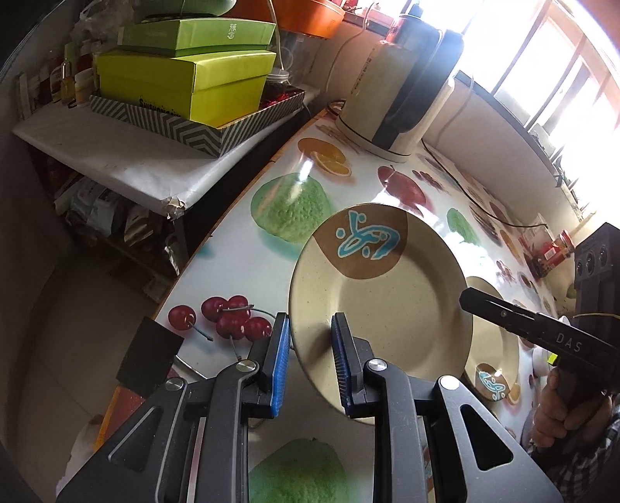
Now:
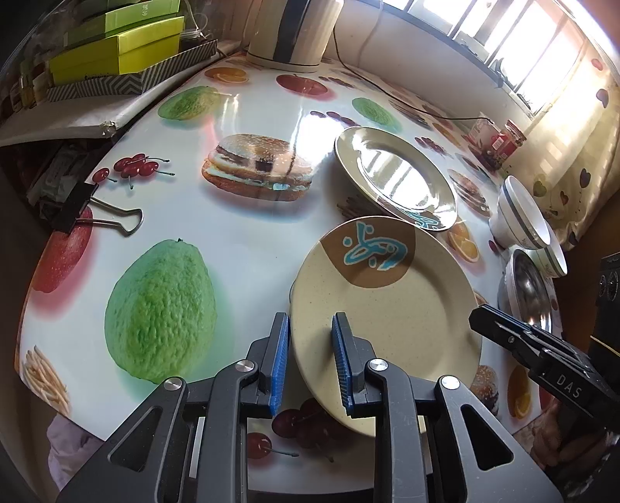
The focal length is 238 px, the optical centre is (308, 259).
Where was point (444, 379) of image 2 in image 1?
on the gripper
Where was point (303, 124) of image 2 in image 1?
hidden
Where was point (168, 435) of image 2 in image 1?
on the gripper
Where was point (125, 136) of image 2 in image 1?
[208, 247]
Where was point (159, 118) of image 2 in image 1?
[256, 229]
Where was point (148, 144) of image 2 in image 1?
[248, 280]
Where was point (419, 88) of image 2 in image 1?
[487, 179]
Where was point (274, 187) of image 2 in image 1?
hidden
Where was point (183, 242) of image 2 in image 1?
[318, 441]
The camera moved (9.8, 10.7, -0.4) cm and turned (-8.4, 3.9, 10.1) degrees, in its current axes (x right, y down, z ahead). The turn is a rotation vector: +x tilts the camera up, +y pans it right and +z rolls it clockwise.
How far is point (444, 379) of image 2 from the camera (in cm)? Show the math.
Match in image 1: it moves with the camera, so can't triangulate
Depth ~ 6.3 cm
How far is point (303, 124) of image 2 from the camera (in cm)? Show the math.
Match in image 1: hidden, so can't triangulate
Depth ~ 23.5 cm
